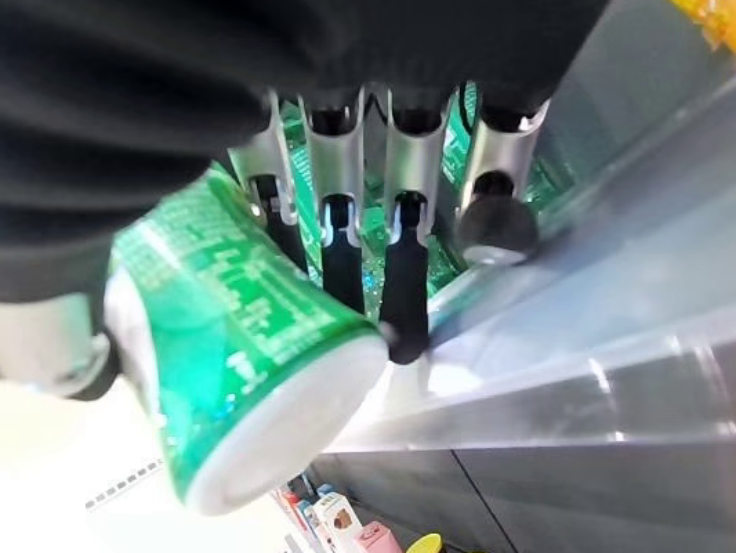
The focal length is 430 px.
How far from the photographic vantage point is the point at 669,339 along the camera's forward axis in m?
0.069

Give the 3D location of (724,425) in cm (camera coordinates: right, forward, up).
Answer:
(6.3, 7.5, -2.6)

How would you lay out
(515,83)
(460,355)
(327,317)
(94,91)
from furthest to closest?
1. (460,355)
2. (327,317)
3. (515,83)
4. (94,91)

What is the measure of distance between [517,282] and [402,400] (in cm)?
5.4

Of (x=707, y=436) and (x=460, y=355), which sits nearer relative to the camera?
(x=707, y=436)

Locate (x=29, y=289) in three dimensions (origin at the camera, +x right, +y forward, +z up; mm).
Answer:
(-52, 68, -2)

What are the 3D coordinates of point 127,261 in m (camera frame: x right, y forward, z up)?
(-0.053, 0.097, 0.003)

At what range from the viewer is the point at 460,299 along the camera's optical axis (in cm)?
13.5

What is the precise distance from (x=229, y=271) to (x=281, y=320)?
1.7 cm

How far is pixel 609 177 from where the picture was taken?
0.110 m

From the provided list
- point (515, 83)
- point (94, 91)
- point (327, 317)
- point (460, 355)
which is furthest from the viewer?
point (460, 355)

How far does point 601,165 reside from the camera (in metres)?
0.300

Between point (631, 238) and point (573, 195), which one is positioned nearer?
point (631, 238)

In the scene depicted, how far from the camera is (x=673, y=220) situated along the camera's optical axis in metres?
0.079

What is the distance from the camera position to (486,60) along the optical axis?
0.065 meters

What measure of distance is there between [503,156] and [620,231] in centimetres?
3.0

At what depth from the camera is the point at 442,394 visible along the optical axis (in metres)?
0.120

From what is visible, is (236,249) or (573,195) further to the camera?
(573,195)

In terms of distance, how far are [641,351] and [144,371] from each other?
0.307 ft

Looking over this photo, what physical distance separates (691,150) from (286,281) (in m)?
0.087

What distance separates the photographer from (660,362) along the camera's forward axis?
73 millimetres

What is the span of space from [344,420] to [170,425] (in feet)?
0.144

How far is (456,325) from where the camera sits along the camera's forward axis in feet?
0.414
